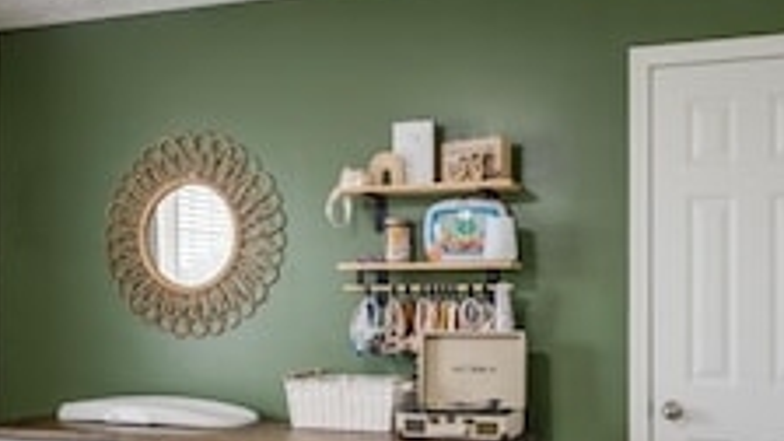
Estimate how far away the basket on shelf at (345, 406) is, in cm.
355.9
